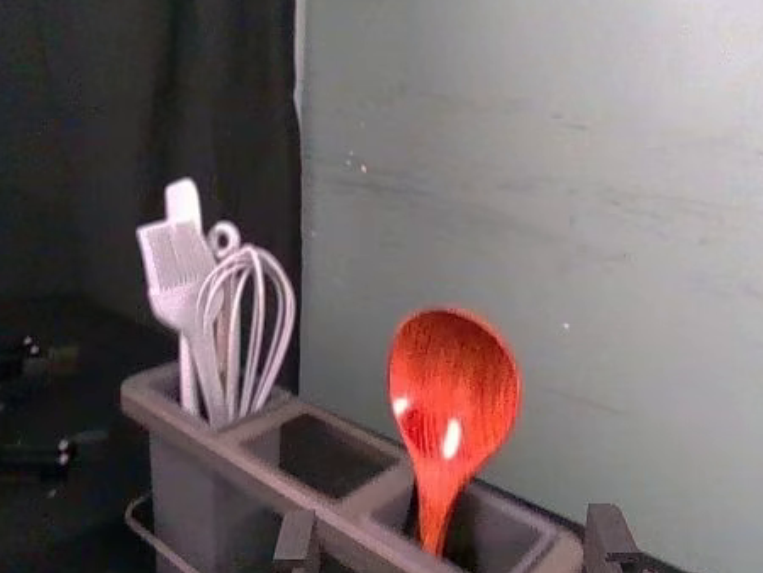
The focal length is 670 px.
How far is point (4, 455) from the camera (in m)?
0.374
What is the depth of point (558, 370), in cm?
83.6
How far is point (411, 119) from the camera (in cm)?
87.3
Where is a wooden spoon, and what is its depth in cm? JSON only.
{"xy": [453, 375], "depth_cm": 27.9}
